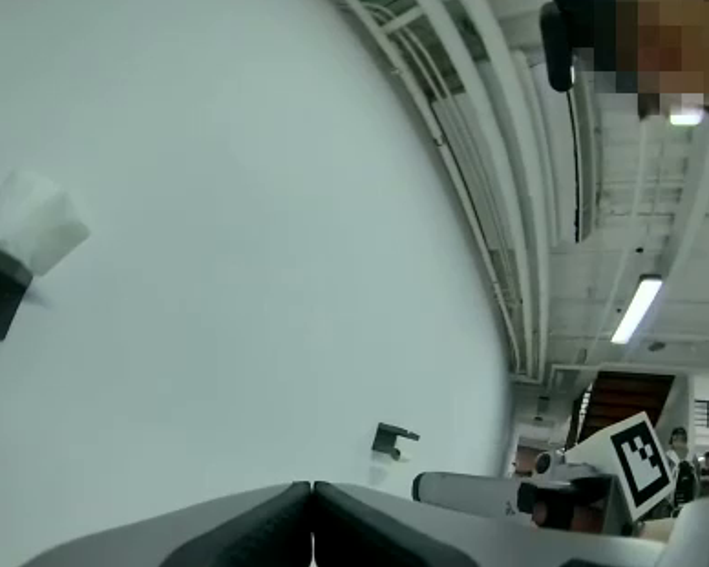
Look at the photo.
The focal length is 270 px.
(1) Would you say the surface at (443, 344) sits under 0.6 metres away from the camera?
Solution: no
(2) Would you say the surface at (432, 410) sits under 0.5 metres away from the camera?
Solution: no
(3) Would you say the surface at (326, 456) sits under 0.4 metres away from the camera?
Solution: no
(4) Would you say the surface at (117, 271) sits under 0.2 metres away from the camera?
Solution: no
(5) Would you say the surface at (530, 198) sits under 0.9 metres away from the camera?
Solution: no
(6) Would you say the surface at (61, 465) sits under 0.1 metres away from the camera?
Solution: no
